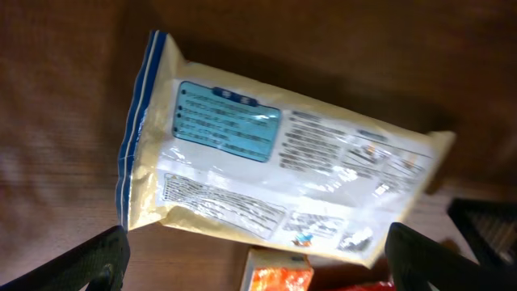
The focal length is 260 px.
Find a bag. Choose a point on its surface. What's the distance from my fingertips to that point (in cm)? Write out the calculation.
Where the fingertips would meet: at (256, 238), depth ≈ 9.5 cm
Bag: at (257, 166), depth ≈ 16.3 cm
Forward = object depth − fingertip depth = 16.3 − 9.5 = 6.8 cm
Right of the fingertips ≈ 0.0 cm
Down from the fingertips ≈ -2.1 cm
Distance = √(forward² + right² + down²) = √(6.8² + 0.0² + (-2.1)²) = 7.1 cm
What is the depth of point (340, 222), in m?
0.20
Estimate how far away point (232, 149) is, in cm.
15.7
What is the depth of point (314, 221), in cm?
19.1
